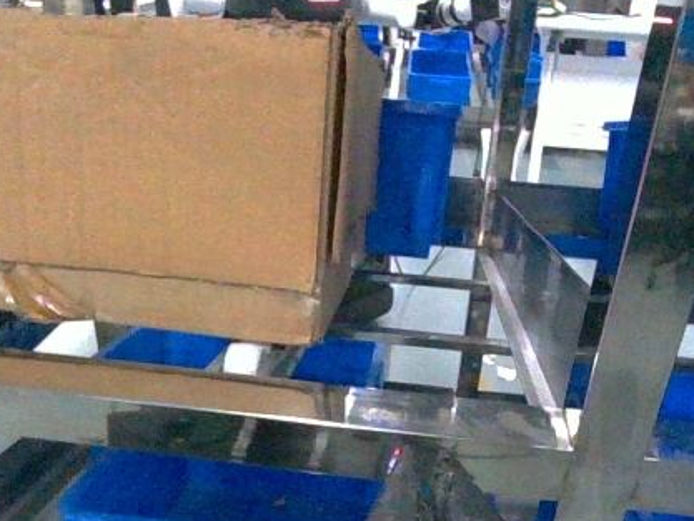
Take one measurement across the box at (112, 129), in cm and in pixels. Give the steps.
Real size ≈ 18.5 cm
Endpoints: (104, 319), (118, 18)
Size in the image = √((118 - 104)² + (319 - 18)²) = 301 px
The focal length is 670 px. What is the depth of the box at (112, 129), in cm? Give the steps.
Distance from the camera = focal length × real size / size in the image = 670 × 18.5 / 301 = 41.2 cm
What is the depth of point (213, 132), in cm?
39.0
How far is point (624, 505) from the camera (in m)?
0.367
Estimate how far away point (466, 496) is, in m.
0.084
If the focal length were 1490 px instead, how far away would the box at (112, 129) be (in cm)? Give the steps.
Distance from the camera = focal length × real size / size in the image = 1490 × 18.5 / 301 = 91.6 cm
